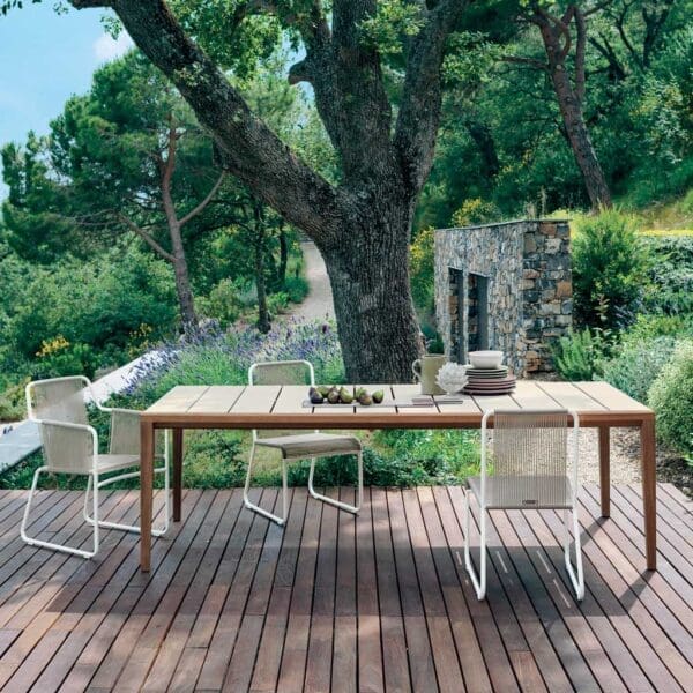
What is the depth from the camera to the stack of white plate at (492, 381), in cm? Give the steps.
Edges: (465, 385), (516, 382)
Physical size parallel to the image plane ≈ 23.6 cm
Size in pixels = √((516 - 465)² + (385 - 382)²) = 51 px
Focal length ≈ 1000 px
Depth = focal length · physical size / size in pixels = 1000 · 23.6 / 51 = 462.7 cm
